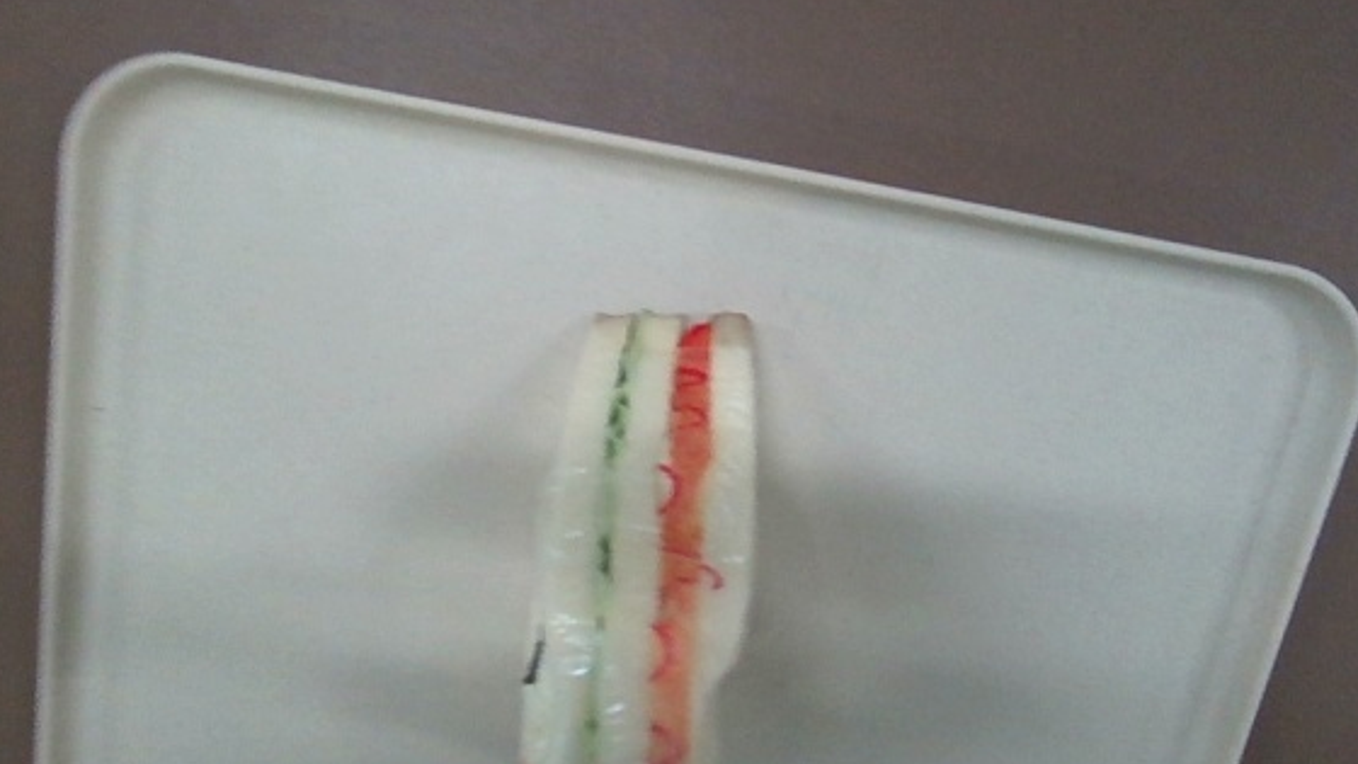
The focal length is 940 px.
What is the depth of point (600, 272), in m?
0.276
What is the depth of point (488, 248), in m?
0.275
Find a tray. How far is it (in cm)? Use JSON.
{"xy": [1056, 445], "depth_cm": 28.6}
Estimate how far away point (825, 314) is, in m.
0.278
